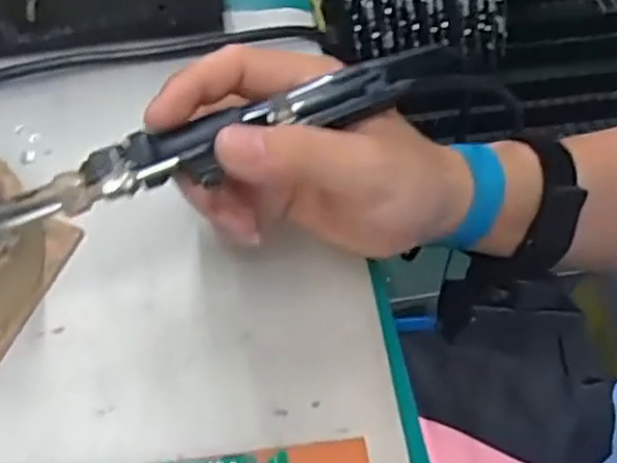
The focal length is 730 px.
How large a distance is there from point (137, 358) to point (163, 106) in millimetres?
114

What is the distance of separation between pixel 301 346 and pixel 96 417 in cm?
9.4

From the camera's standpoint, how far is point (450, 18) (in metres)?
0.728

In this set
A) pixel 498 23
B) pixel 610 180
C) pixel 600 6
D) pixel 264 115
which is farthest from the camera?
pixel 600 6

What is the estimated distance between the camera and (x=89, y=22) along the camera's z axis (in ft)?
1.314

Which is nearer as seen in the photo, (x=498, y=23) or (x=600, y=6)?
(x=498, y=23)

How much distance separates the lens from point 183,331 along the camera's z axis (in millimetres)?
326

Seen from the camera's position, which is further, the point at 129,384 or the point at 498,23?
the point at 498,23

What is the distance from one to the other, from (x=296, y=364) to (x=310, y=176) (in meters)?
0.093

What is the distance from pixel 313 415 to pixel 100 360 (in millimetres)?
97

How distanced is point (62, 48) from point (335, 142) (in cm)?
20.8

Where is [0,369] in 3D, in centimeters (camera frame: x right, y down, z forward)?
(-13.6, 6.1, 31.1)

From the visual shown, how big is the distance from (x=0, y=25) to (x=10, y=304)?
0.164 meters

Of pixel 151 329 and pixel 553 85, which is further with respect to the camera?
pixel 553 85

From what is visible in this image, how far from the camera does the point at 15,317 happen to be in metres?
0.318

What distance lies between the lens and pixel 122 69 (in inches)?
16.18

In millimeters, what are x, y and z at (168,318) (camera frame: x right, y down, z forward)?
(-65, 40, 331)

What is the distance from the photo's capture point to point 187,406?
307 millimetres

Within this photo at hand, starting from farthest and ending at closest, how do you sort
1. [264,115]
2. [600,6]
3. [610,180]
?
1. [600,6]
2. [610,180]
3. [264,115]

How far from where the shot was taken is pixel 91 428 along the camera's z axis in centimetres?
30.0

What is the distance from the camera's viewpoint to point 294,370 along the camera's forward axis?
0.320 metres

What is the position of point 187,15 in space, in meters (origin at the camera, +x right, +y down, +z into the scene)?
(-0.067, -0.119, 0.407)

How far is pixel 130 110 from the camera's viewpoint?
42.6cm
